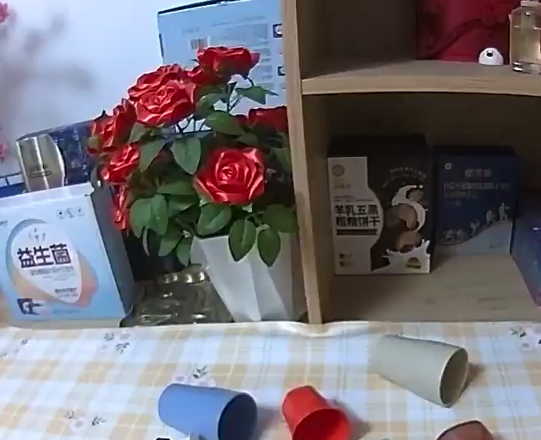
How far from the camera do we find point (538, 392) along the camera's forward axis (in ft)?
1.726

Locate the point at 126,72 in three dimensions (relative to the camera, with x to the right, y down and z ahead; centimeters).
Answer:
(-30.0, -30.6, 99.2)

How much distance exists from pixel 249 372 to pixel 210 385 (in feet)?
0.180

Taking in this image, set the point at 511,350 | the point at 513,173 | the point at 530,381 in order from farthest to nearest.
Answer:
the point at 513,173 → the point at 511,350 → the point at 530,381

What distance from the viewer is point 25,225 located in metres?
0.828

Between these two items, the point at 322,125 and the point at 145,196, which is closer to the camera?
the point at 145,196

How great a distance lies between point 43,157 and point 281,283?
1.745ft

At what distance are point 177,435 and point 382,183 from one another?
49.8 centimetres

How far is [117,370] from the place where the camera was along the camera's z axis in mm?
690

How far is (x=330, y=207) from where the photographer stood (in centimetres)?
84.4

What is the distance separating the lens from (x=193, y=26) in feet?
2.797

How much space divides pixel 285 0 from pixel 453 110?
46.8 cm

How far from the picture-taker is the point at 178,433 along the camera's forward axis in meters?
0.556

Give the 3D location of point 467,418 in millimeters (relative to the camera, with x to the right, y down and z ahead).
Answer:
(217, 220, 510)

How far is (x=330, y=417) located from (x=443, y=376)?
0.427 feet

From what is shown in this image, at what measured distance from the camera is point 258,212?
61.7 cm

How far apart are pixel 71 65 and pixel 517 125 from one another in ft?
2.963

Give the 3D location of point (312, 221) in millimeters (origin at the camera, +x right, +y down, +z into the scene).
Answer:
(53, 2, 649)

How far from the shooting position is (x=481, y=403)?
0.527 metres

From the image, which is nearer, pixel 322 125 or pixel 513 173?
pixel 322 125

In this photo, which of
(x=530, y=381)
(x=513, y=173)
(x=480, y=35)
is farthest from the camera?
(x=513, y=173)

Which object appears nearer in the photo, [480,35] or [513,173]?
[480,35]

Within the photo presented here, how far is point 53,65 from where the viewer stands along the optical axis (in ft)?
3.324
